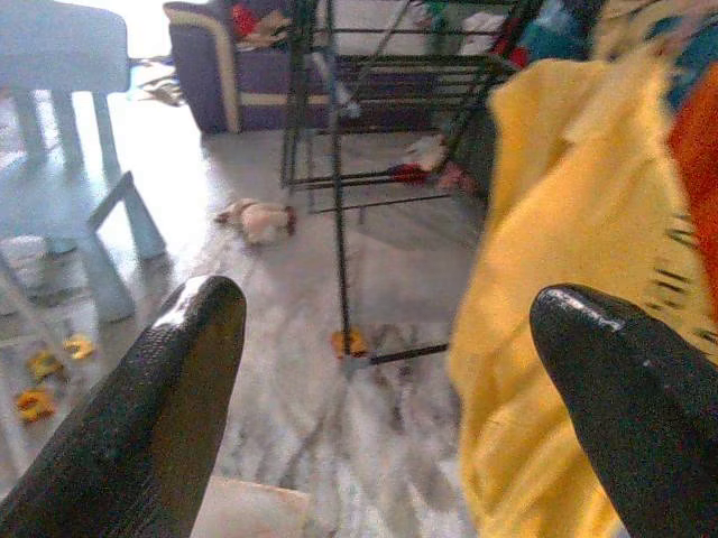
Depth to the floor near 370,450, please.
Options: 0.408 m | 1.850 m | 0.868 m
0.868 m

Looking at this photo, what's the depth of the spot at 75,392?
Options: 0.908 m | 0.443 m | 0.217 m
0.908 m

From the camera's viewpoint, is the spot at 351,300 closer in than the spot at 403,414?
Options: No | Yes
No

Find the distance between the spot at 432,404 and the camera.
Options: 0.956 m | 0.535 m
0.956 m

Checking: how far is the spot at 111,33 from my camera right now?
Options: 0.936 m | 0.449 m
0.936 m

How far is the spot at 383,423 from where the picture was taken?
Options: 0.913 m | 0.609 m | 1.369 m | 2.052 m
0.913 m

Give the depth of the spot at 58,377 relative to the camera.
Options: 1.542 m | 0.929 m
0.929 m

